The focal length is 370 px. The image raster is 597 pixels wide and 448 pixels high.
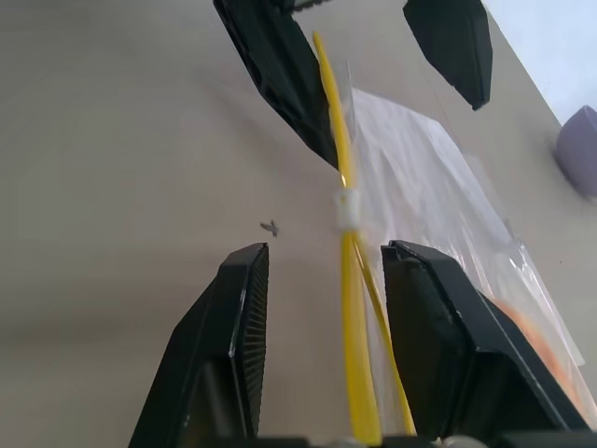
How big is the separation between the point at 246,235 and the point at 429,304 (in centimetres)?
8.9

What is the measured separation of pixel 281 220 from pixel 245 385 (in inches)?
3.92

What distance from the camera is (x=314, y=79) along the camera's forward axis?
0.131m

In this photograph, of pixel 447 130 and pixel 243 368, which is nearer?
pixel 243 368

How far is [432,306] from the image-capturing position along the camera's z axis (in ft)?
0.220

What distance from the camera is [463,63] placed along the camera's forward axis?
139mm

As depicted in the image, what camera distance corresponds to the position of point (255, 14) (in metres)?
0.126

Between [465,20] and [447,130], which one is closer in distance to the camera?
[465,20]

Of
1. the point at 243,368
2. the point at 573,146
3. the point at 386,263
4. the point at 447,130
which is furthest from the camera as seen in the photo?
the point at 573,146

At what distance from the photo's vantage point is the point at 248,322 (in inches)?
2.65

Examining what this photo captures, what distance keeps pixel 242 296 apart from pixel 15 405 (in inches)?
2.65

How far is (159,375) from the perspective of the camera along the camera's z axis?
0.059 m

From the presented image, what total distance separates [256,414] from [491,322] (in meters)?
0.047

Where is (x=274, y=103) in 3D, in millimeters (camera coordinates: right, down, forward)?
(-7, -45, 135)

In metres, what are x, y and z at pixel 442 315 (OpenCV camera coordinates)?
(0.026, 0.016, 0.065)

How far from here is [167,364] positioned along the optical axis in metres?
0.060

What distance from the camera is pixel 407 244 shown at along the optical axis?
92mm

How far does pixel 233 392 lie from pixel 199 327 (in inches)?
0.50

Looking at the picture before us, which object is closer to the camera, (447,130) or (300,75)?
(300,75)

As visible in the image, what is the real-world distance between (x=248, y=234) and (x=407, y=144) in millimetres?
163

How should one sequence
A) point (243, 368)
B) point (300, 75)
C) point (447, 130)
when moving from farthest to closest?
point (447, 130), point (300, 75), point (243, 368)

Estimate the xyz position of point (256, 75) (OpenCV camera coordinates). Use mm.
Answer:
(-14, -55, 134)

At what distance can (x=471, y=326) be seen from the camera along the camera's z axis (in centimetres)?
6.1
